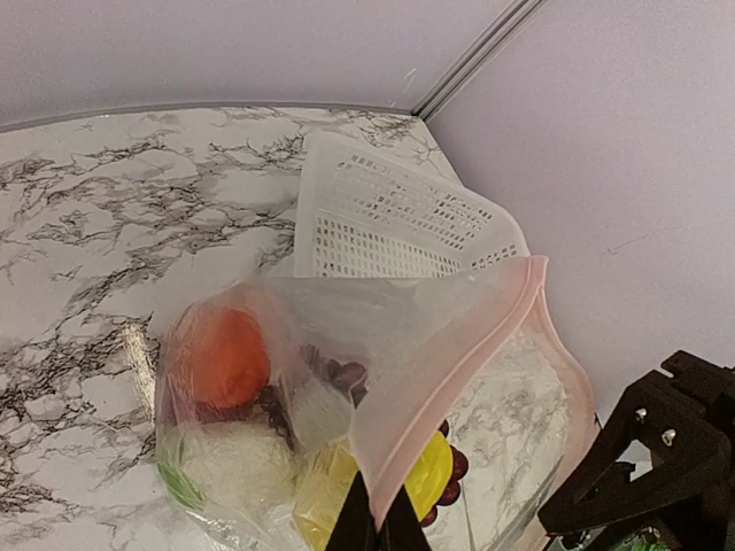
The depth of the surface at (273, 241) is 443 millimetres.
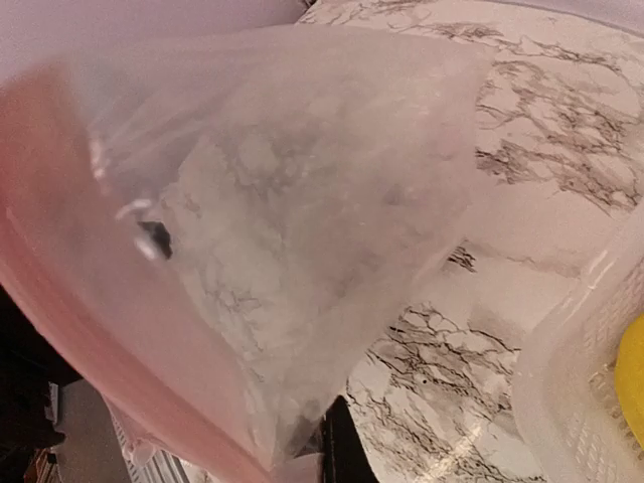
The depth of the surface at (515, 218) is 243 millimetres.
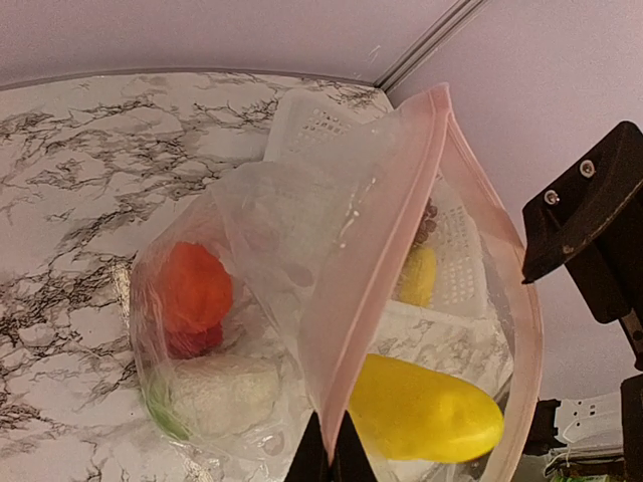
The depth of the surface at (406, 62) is 684 millimetres.
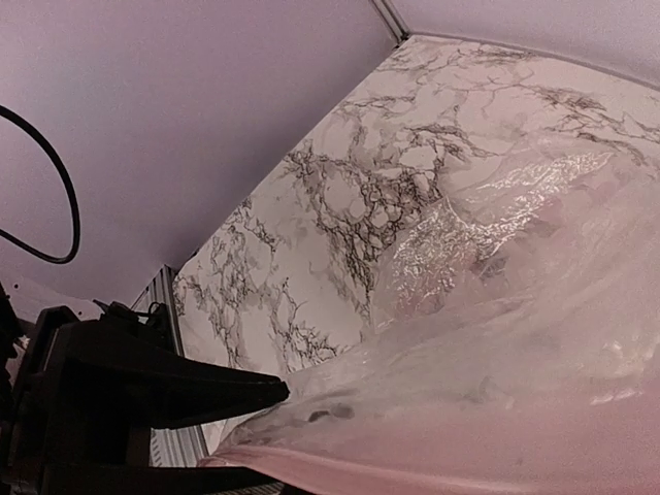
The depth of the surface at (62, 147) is 520 millimetres.
